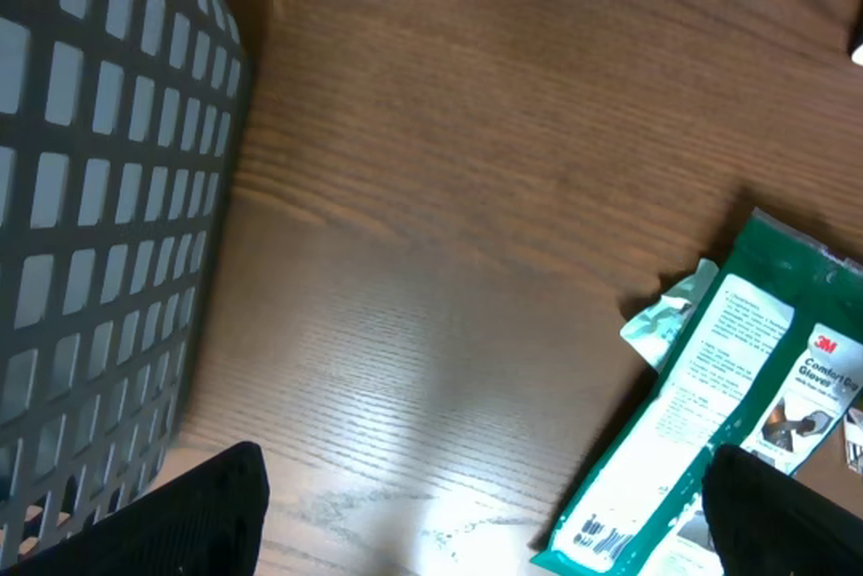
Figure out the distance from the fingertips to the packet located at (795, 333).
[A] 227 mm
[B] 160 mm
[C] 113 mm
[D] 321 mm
[D] 321 mm
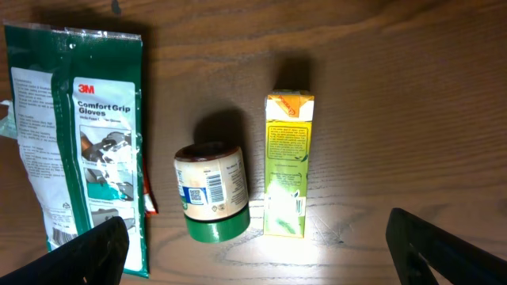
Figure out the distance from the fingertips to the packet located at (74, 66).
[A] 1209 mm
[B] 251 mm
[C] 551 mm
[B] 251 mm
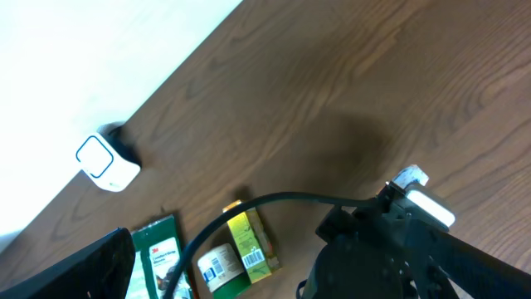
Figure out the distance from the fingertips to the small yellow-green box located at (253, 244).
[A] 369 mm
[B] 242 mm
[A] 369 mm
